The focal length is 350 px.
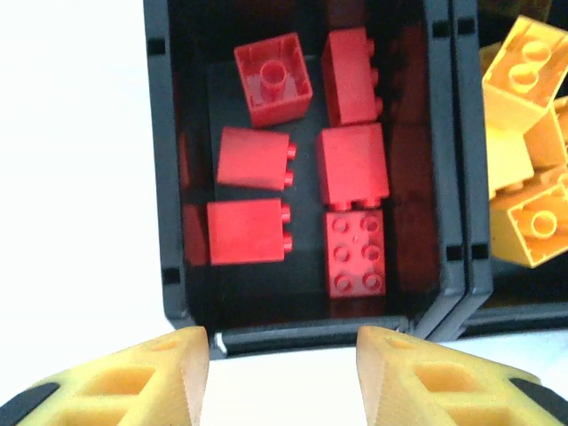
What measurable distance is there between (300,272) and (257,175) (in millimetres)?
65

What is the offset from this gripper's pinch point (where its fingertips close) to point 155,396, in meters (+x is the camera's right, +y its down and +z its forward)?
(-0.022, -0.004, -0.034)

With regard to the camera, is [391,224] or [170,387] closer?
[170,387]

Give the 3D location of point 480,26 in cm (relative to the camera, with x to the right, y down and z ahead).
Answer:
(11.1, -10.4, 19.0)

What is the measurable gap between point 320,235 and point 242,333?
76 mm

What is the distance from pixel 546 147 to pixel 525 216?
39 mm

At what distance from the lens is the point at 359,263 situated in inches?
7.67

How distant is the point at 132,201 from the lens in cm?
21.2

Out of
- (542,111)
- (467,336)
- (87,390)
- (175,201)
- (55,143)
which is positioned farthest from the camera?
(55,143)

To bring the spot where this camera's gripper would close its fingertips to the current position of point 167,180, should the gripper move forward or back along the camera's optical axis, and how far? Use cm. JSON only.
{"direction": "forward", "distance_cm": 4.4}

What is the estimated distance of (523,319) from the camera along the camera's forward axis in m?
0.180

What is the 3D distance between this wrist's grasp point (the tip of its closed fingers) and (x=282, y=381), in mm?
143

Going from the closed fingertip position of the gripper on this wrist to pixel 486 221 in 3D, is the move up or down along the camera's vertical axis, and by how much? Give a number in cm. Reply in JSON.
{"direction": "up", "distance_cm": 3.2}

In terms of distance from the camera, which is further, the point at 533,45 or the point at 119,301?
the point at 119,301

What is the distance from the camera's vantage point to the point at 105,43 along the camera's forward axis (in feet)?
0.685

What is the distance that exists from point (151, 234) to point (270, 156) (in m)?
0.088

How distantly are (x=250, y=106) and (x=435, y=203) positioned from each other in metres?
0.097

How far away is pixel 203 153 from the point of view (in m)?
0.186

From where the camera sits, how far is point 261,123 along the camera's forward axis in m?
0.199

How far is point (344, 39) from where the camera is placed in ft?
0.599

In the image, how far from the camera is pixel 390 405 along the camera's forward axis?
0.067 m

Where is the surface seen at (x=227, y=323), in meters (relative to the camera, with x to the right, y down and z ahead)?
(-0.027, 0.057, 0.180)

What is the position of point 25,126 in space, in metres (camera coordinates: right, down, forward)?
(-0.154, -0.053, 0.209)

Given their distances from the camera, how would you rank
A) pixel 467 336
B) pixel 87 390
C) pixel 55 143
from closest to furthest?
pixel 87 390
pixel 467 336
pixel 55 143

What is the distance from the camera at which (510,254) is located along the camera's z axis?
187mm

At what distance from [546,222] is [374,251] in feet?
0.291
